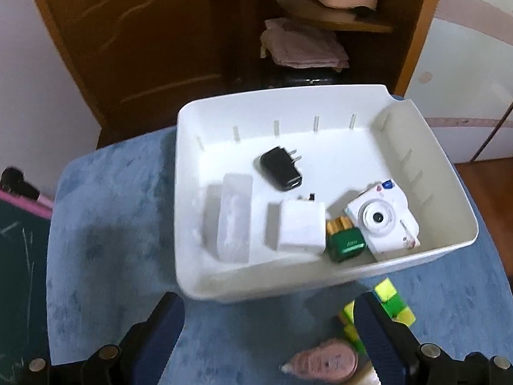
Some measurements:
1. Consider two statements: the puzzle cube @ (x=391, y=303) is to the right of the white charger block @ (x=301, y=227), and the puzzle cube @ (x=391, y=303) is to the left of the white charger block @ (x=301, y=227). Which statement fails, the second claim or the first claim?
the second claim
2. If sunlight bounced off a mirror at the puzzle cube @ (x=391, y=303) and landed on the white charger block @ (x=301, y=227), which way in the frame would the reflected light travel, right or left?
left
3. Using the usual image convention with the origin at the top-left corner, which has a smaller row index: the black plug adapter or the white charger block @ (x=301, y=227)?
the black plug adapter
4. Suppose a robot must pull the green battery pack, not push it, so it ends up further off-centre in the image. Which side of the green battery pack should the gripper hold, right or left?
right
